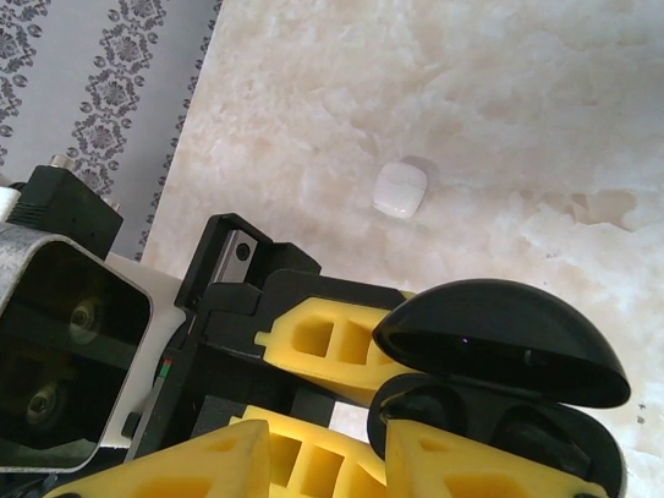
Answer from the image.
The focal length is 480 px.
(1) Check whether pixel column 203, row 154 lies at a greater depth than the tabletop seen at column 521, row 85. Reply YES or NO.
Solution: YES
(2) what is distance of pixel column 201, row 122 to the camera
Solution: Roughly 622 millimetres
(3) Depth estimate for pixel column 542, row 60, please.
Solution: Roughly 371 millimetres
